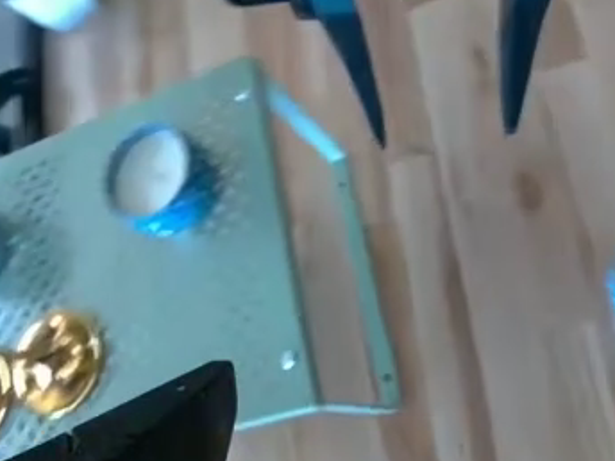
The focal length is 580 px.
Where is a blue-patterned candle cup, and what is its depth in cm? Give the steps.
Pixel: (160, 172)
Edge pixels: (120, 143), (203, 219)
Apparent span = √((203 - 120)² + (219 - 143)²) = 113 px
Actual span ≈ 6.8 cm
Distance from the camera = focal length × actual span / apparent span = 580 × 6.8 / 113 = 34.9 cm
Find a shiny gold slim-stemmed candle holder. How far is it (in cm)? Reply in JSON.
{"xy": [45, 374], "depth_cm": 35.5}
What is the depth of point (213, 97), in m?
0.371
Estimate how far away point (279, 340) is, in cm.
32.4
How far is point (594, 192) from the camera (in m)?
0.443
